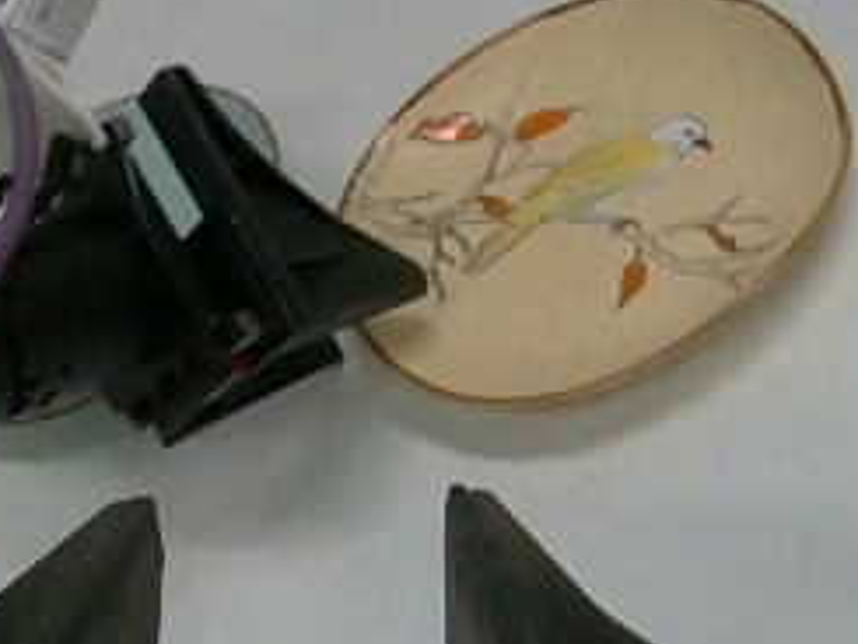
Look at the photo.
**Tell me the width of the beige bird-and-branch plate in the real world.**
0.191 meters

